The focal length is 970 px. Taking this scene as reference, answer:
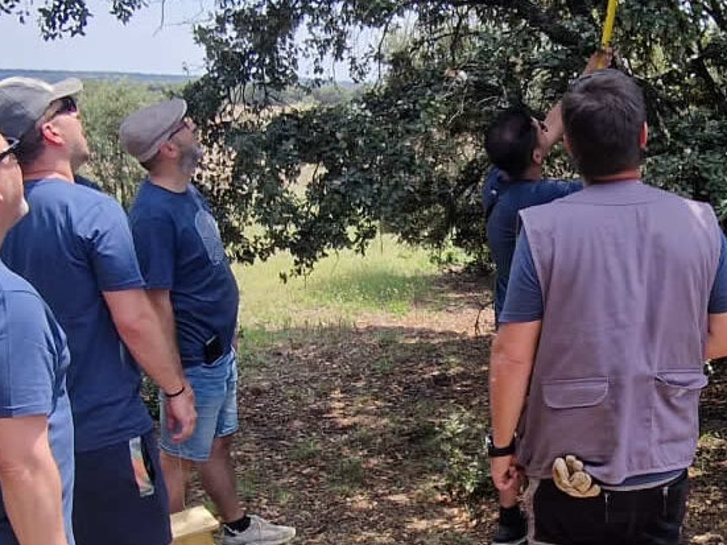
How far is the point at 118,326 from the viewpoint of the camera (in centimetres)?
275

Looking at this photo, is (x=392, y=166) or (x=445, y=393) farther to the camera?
(x=445, y=393)

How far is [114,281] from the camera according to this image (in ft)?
8.80

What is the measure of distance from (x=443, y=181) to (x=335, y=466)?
1675 mm

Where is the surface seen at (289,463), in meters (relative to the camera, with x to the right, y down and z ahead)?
(-0.42, 1.09, 5.46)

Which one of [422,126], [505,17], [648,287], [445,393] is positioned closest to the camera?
[648,287]

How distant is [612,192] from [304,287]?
9.09 metres

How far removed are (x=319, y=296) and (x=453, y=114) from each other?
242 inches

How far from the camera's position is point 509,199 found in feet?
12.9

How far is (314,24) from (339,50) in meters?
0.25

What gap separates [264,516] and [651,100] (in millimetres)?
2770

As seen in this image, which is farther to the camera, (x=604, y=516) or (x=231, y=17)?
(x=231, y=17)

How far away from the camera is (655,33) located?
4746mm

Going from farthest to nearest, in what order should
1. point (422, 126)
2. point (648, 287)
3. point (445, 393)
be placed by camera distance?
1. point (445, 393)
2. point (422, 126)
3. point (648, 287)

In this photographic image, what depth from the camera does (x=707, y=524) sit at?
458 centimetres

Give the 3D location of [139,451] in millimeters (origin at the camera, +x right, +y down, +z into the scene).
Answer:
(-653, 523, 2766)

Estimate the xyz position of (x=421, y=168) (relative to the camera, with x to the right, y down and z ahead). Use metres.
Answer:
(0.27, -0.49, 4.69)

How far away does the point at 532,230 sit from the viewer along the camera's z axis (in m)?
2.41

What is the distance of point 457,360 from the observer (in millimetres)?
7594

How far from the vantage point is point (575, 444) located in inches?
95.8

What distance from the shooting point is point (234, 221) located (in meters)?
5.27

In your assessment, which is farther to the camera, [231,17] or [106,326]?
[231,17]

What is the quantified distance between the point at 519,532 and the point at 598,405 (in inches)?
82.3
